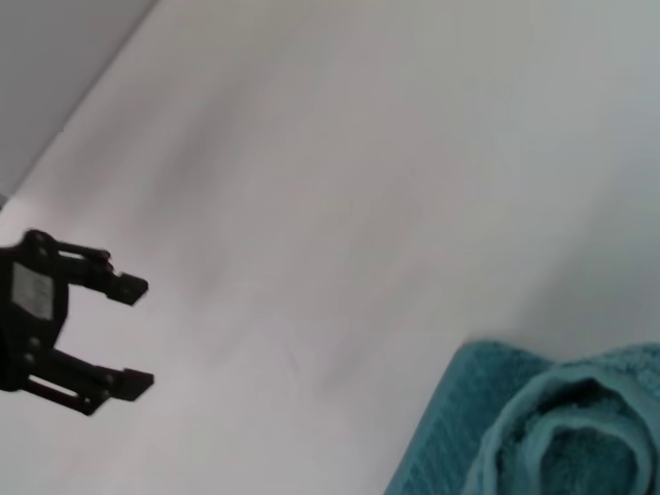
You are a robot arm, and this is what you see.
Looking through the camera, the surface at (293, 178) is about 41 cm away.
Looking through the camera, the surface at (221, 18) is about 47 cm away.
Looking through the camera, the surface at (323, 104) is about 41 cm away.
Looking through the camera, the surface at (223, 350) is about 40 cm away.
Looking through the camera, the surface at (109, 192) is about 46 cm away.
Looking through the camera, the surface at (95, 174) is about 47 cm away.
